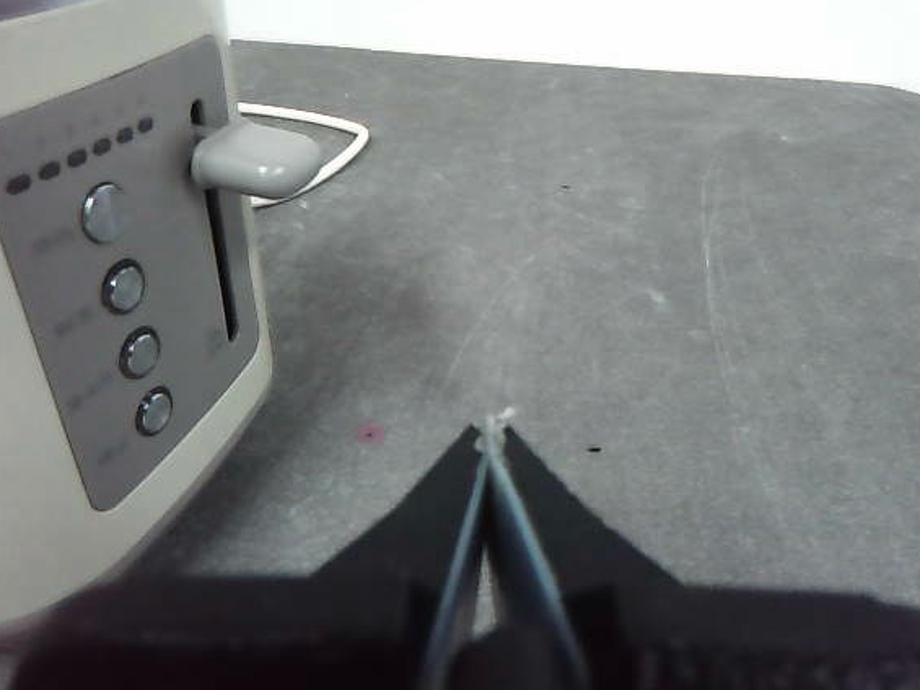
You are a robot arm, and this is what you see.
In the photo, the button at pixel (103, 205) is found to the left of the gripper.
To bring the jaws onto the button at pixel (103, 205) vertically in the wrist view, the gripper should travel 0.030 metres up.
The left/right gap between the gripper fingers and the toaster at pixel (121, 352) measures 0.096 metres left.
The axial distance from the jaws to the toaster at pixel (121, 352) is 0.054 metres.
